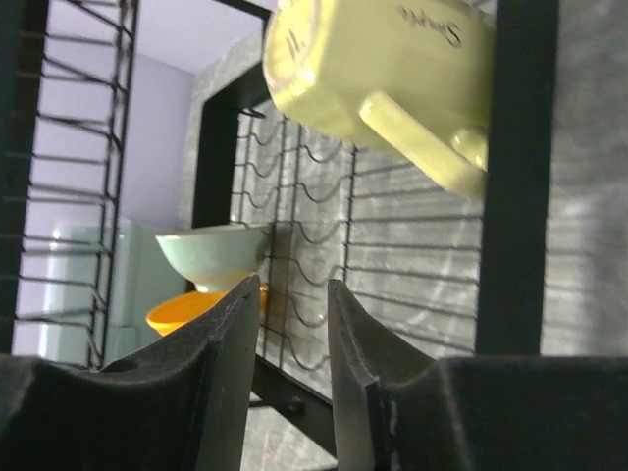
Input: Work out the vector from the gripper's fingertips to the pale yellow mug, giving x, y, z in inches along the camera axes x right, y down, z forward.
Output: (1.3, -3.4, 0.9)
